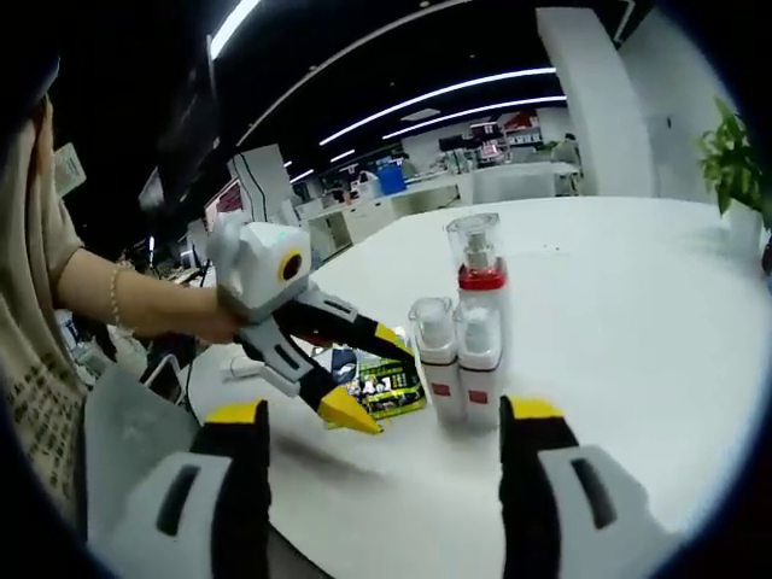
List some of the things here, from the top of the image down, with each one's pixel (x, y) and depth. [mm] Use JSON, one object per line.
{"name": "blue box", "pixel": [391, 177], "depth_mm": 2856}
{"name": "clear bottle with red collar", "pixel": [477, 245], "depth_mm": 169}
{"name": "green and black packet", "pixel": [386, 389], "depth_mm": 267}

